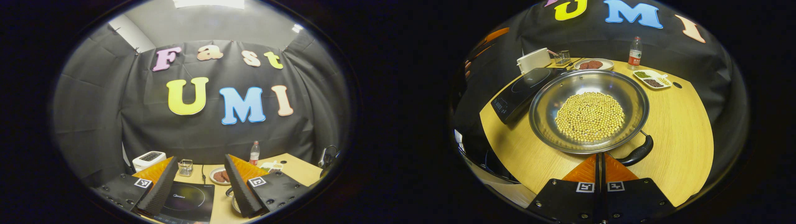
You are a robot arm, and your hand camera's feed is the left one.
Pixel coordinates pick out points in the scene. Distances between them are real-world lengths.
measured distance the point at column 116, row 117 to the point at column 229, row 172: 1.035 m
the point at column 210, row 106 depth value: 0.727 m
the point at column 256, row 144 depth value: 0.532 m
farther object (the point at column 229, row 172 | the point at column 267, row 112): the point at column 267, row 112
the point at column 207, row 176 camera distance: 0.507 m
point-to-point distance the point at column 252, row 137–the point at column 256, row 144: 0.123 m
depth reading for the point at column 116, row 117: 0.720 m
